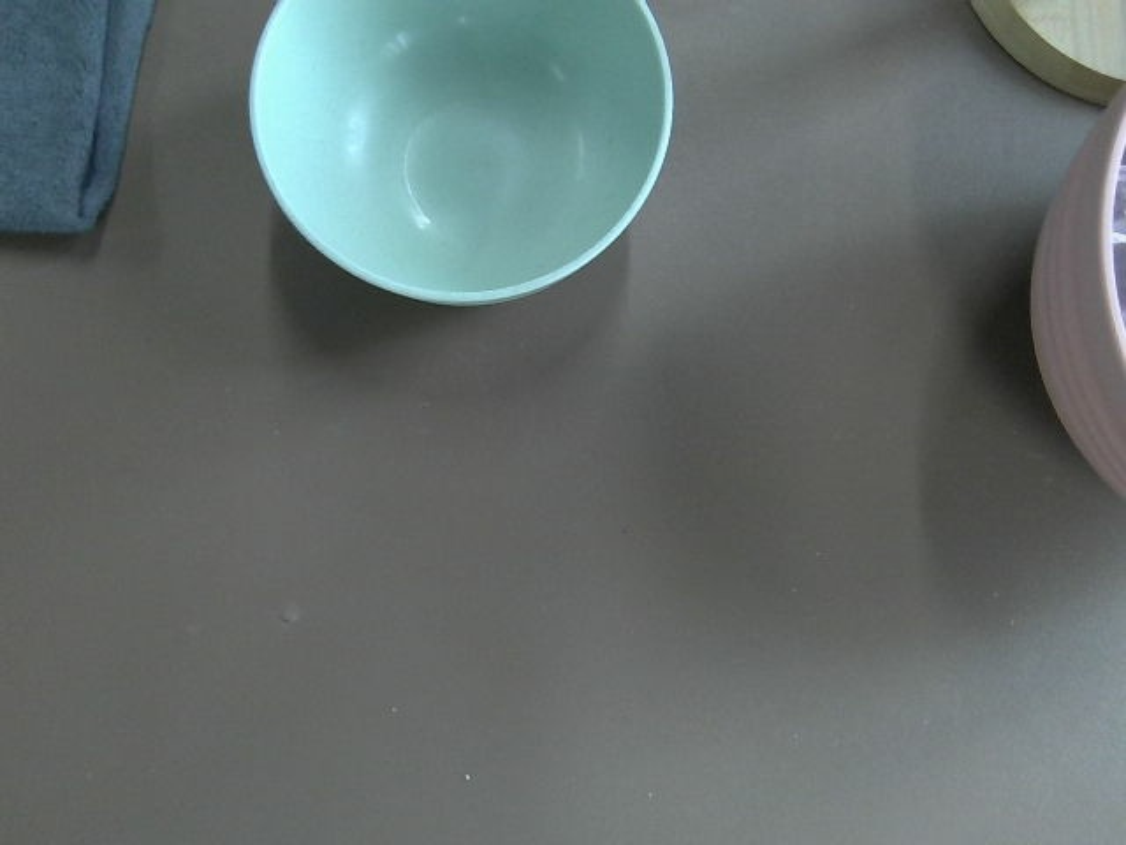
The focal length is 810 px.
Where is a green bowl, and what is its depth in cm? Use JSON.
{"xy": [463, 148], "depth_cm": 30.8}
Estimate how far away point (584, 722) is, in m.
0.293
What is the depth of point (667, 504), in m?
0.302
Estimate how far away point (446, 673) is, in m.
0.293
